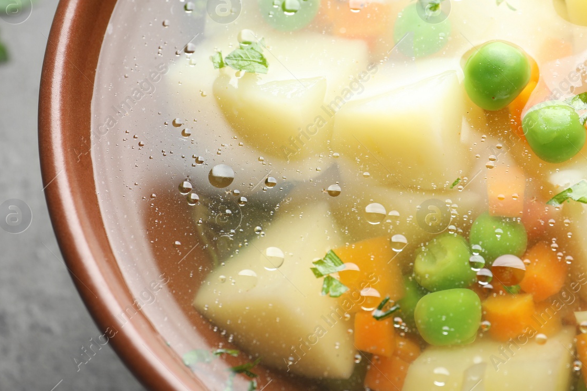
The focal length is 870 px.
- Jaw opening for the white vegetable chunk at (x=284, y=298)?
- Around 1.9 centimetres.
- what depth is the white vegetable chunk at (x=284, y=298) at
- Around 10.9 centimetres.
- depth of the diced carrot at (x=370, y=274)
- Around 11.0 centimetres.
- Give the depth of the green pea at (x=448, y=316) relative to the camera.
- Around 10.7 centimetres.
